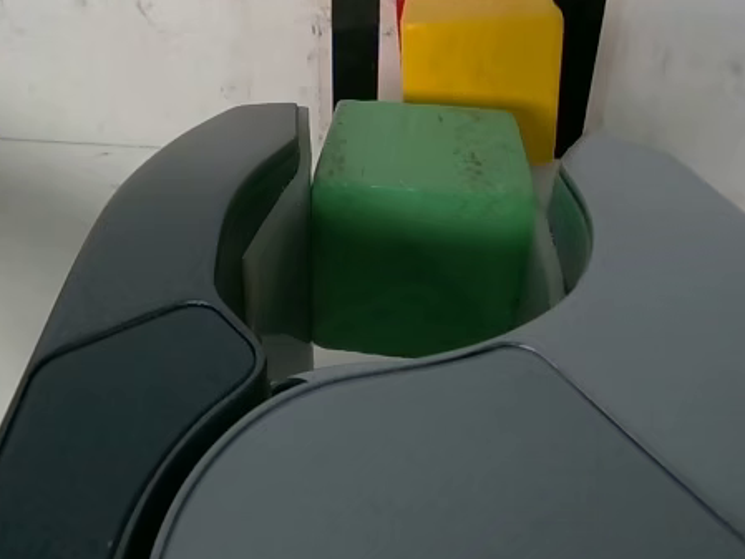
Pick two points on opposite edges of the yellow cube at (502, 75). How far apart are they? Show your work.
Real size ≈ 3.8 cm
Opposite edges: (402, 75), (559, 75)
Apparent size = 559 − 402 = 157 px
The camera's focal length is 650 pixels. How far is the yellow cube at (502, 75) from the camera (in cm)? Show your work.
Depth = focal length × real size ÷ apparent size = 650 × 3.8 ÷ 157 = 15.7 cm
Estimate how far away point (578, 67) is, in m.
0.23
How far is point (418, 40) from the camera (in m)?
0.16
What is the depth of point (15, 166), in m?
0.30
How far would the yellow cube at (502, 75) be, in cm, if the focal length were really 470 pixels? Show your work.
Depth = focal length × real size ÷ apparent size = 470 × 3.8 ÷ 157 = 11.4 cm
